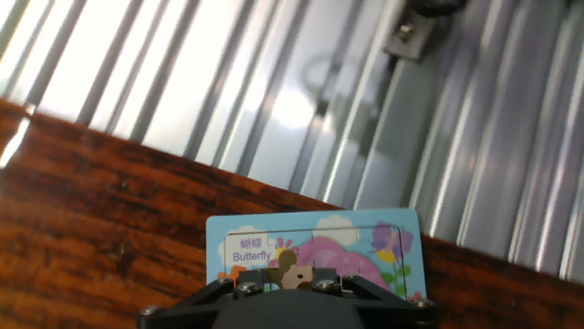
Question: From this vantage point, how far off is pixel (232,230) in cm?
Answer: 28.4 centimetres

Question: Estimate how far pixel (209,169) lies from pixel (165,192) in the physical scene. (Unit: cm)
Answer: 3.4 centimetres

Question: Work out how far pixel (315,125) is from the camera's viewpoint. (Unit: cm)
Answer: 30.6 centimetres

Question: So how far away from us is pixel (165,192) in this picture in cm?
Answer: 29.1 centimetres

Question: Where along the depth axis is pixel (88,287), counting from the camera in cm?
Answer: 27.8 centimetres

